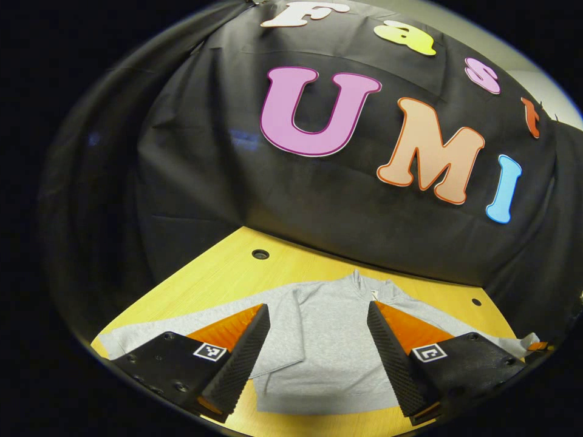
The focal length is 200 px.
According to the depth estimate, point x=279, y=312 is thirty-four centimetres from the camera.
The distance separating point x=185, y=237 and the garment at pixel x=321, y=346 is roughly fifty-seven centimetres.
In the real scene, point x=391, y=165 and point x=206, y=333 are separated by fifty-four centimetres, point to point.
